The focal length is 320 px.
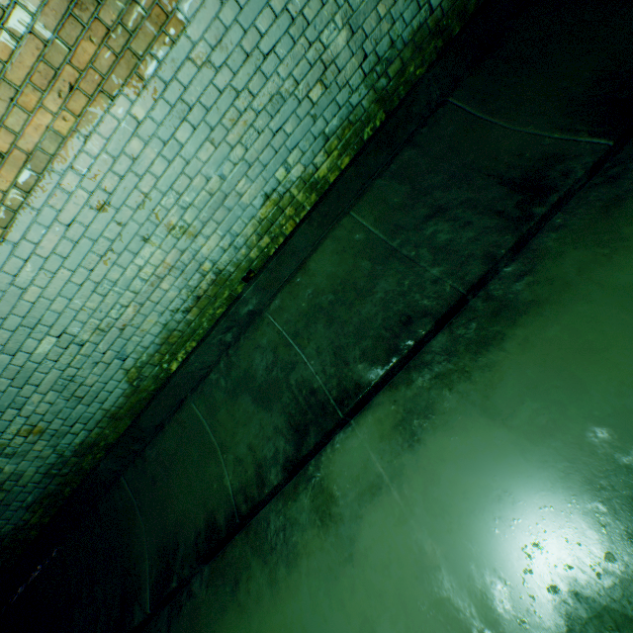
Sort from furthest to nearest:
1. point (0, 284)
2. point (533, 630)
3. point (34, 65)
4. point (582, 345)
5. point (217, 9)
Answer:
point (0, 284), point (217, 9), point (34, 65), point (582, 345), point (533, 630)

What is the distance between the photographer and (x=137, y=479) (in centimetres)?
345

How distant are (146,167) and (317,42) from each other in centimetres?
158

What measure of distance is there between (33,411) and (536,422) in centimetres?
406

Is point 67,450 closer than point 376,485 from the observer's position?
No

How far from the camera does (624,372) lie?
1.54 m

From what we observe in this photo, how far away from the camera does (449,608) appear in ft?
5.13

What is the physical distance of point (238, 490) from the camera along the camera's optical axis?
8.91 feet

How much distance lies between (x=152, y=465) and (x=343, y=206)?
11.0ft

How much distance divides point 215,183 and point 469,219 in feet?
6.65

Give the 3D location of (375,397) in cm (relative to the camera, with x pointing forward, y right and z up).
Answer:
(241, 45, -61)

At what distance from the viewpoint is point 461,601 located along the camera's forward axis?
155 centimetres

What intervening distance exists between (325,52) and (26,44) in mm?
1889

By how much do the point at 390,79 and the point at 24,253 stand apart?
3198 mm

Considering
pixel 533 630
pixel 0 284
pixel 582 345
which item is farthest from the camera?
pixel 0 284

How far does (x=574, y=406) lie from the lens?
1608 millimetres

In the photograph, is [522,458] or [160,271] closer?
[522,458]

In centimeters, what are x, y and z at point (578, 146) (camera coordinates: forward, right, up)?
(211, 175, 113)

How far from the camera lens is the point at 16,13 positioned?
1738 mm

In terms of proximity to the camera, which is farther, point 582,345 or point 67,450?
point 67,450

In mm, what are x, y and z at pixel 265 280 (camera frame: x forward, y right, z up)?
(3084, -496, 352)

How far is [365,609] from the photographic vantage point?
70.9 inches

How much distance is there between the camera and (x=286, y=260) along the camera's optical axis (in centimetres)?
306
